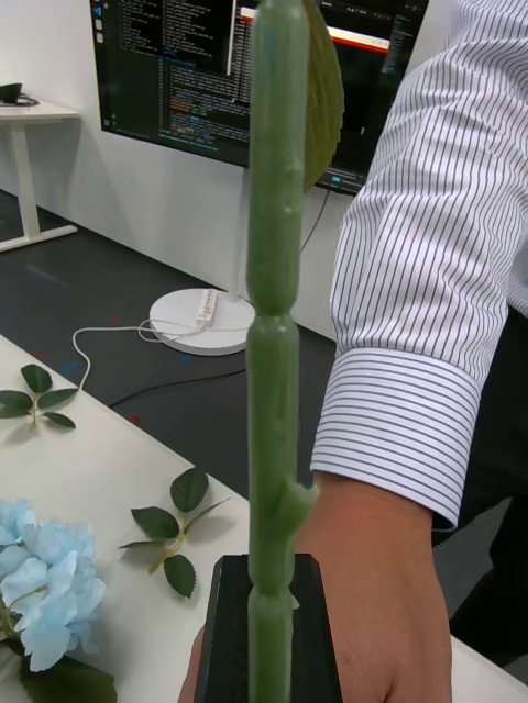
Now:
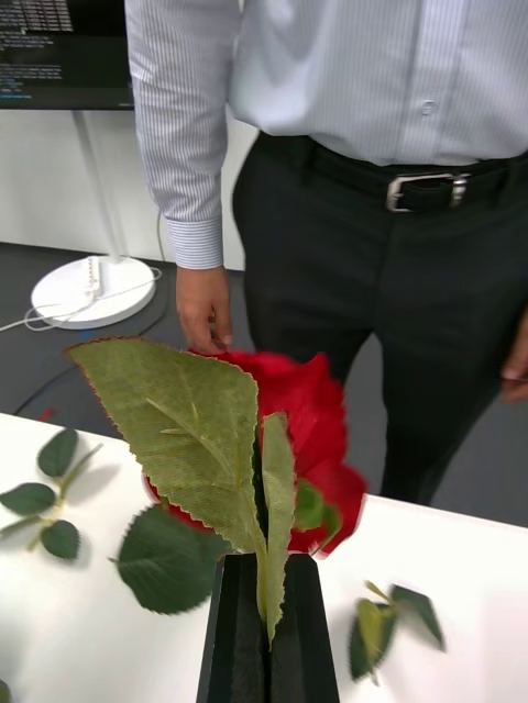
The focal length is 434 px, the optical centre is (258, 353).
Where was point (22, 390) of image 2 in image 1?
[118, 390]
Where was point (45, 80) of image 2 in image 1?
[234, 140]
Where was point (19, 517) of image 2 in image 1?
[146, 537]
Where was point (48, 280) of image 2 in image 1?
[169, 298]
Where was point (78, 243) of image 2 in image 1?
[204, 274]
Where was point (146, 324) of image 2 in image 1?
[241, 367]
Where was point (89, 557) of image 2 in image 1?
[197, 599]
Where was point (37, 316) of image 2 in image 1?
[150, 328]
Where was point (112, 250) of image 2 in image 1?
[232, 289]
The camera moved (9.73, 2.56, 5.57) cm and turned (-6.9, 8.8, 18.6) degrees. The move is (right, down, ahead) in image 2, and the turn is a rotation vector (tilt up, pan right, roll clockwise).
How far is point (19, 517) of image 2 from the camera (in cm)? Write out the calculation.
In image 1: (146, 537)
Lens distortion: small
With the camera's turn undone = (146, 537) rotated by (6.9, -8.8, -18.6) degrees = (137, 521)
Disparity in x = 137 − 19 = 118 px
Pixels from centre = 137 − 258 = -121 px
Depth = (focal length × move right − pixels from centre × move ahead) ÷ disparity = (434 × 9.73 − (-121) × 5.57) ÷ 118 = (4222.82 − (-673.97)) ÷ 118 = 4896.79 ÷ 118 = 41.5 cm
